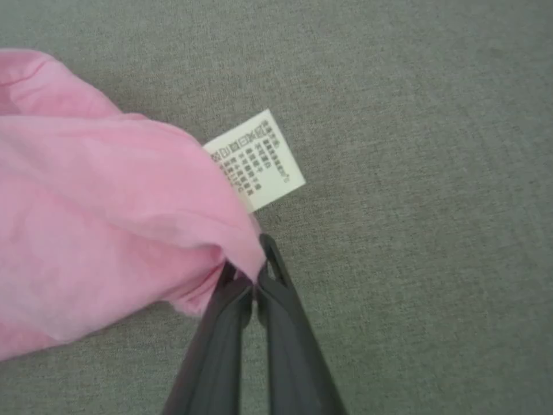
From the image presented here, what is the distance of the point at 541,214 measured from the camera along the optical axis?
0.143m

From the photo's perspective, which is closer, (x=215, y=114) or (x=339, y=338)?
(x=339, y=338)

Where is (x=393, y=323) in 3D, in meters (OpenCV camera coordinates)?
(0.052, 0.051, 0.129)

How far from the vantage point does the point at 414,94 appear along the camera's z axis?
0.167 m

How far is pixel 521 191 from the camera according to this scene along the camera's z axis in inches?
5.77

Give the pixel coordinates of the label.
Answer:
(256,161)

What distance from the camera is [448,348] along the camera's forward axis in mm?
127

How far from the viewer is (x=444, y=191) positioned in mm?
146

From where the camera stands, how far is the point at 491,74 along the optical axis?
17.4 centimetres

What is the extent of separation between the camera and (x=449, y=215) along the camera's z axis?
0.143m

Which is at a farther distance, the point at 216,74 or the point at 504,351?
the point at 216,74

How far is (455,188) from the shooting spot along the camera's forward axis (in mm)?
147

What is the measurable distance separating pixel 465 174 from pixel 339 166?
0.063 m

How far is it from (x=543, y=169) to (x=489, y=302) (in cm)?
7.7

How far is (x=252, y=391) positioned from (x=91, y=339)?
0.079 metres

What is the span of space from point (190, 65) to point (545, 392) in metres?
0.245

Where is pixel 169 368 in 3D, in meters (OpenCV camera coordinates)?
(-0.048, 0.072, 0.123)
